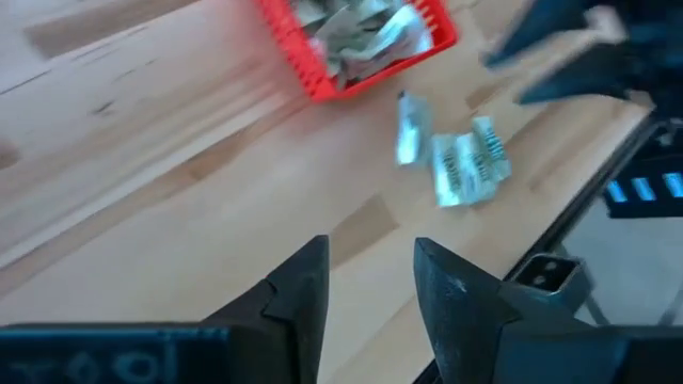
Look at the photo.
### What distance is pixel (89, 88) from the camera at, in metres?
The camera is 0.203 metres from pixel (89, 88).

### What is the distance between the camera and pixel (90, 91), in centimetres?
Somewhere near 20.3 centimetres.

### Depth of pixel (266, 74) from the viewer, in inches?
Approximately 9.7 inches.

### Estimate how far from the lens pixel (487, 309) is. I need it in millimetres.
Maybe 63 millimetres.

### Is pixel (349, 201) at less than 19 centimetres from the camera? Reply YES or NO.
NO.

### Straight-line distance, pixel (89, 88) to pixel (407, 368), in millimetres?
Around 288 millimetres.

